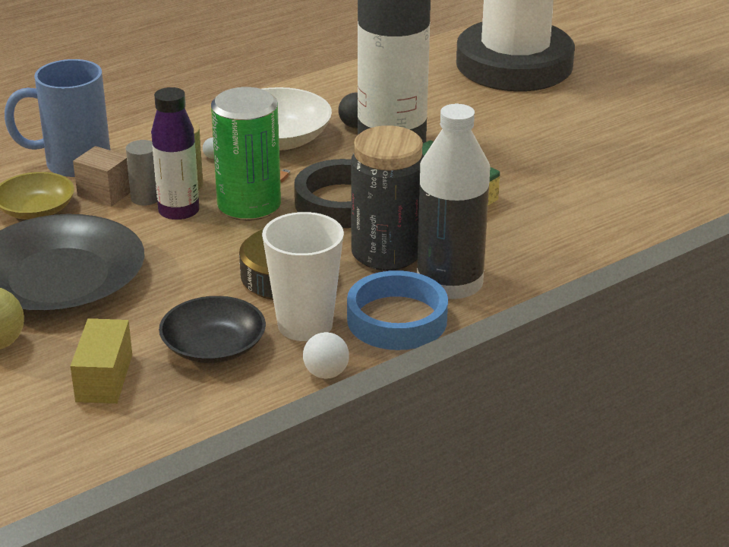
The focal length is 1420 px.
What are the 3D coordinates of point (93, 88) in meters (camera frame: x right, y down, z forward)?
(-0.283, -0.192, 1.482)

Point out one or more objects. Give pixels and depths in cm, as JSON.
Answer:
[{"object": "mug", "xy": [64, 112], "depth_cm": 148.2}, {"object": "bottle", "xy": [174, 156], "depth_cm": 141.2}]

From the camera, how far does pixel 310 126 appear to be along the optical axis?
160.6cm

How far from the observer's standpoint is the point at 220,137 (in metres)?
1.404

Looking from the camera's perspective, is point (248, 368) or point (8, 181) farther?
point (8, 181)

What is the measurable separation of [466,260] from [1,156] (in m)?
2.369

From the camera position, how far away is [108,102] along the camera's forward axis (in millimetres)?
3701

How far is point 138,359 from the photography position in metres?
1.257

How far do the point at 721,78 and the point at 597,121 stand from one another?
199 millimetres

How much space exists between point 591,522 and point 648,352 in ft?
0.509

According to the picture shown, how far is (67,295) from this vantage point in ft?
4.369

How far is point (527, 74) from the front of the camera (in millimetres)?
1680

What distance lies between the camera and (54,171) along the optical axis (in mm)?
1529

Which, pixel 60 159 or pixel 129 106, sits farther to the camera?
pixel 129 106

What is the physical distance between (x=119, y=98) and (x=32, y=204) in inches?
90.66

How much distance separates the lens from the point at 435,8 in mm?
4211

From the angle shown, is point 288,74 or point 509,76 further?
point 288,74

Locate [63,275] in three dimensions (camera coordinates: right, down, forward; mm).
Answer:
(-288, 2, 1360)
